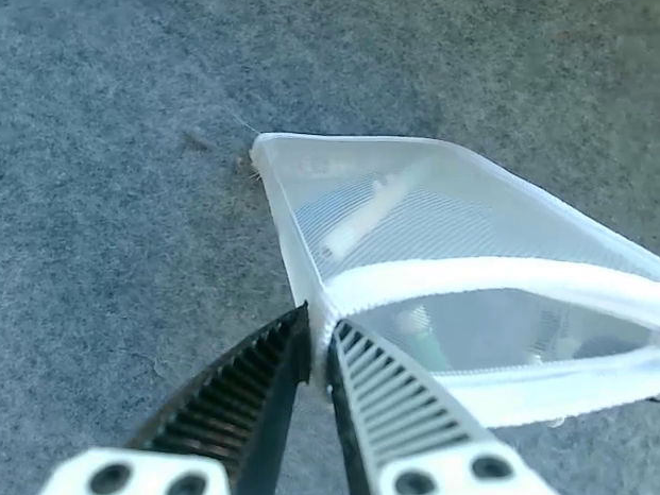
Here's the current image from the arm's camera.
1. What depth does the camera see pixel (84, 283) at?
A. 6.2 cm B. 13.4 cm C. 61.4 cm D. 28.6 cm
D.
2. Need depth of pixel (196, 138) from the camera.
A. 66.0 cm B. 30.6 cm
B.
3. At what distance from the camera does pixel (114, 12) appear?
A. 67.8 cm B. 31.1 cm
B.
